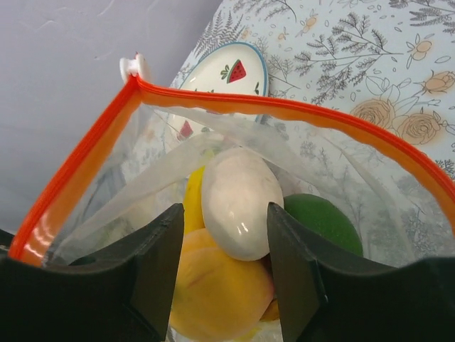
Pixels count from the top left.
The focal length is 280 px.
If you had to nudge the green gourd out of the gripper's reach, which direction, right or left, in the camera frame would you nudge it?
right

Which direction in the camera image, right or left, would you advise sending the gripper so it ends up farther from the green gourd?
left

